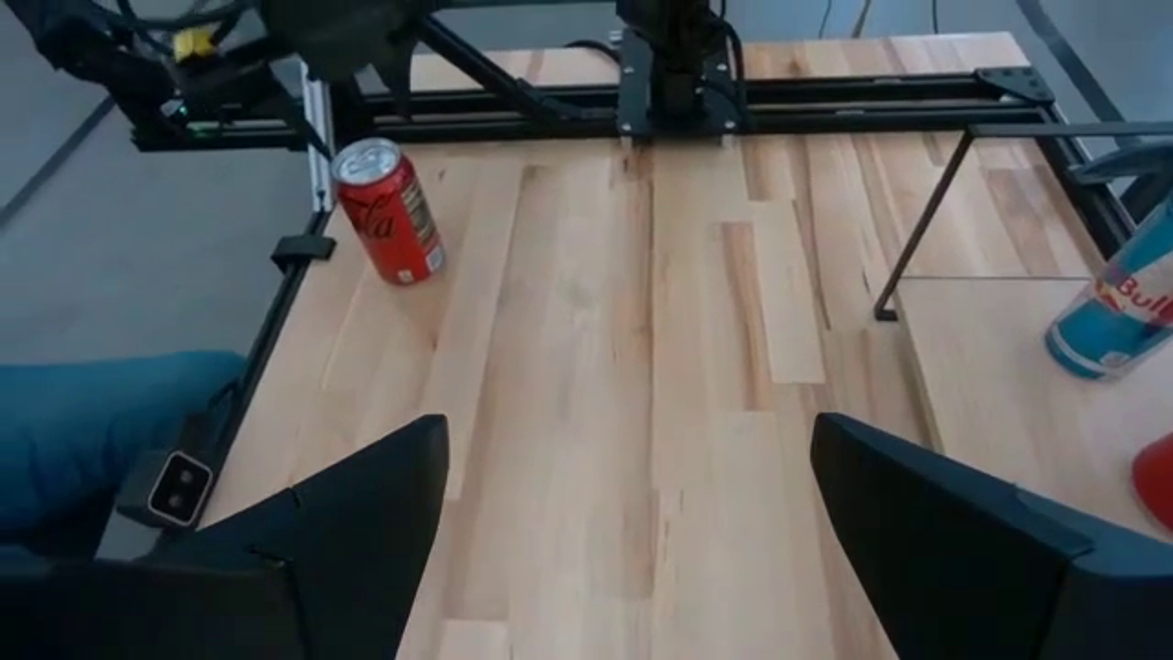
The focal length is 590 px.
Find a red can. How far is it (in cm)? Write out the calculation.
Location: (376, 182)
Opposite edges: (356, 144), (424, 280)
Size in the image = √((424 - 356)² + (280 - 144)²) = 152 px
True size ≈ 12.9 cm
Distance = focal length · true size / size in the image = 590 · 12.9 / 152 = 50.1 cm
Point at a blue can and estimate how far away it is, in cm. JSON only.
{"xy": [1113, 327], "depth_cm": 35.8}
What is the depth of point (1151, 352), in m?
0.366
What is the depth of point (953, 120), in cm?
60.9
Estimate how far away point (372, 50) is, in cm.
36.7
